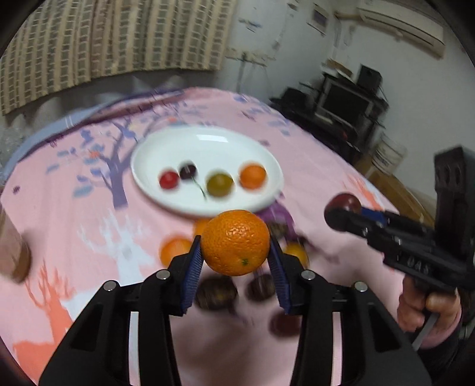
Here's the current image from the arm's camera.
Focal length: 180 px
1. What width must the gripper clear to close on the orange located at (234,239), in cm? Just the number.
4.2
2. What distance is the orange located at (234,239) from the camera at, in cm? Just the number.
9.9
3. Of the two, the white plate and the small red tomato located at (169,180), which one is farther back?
white plate
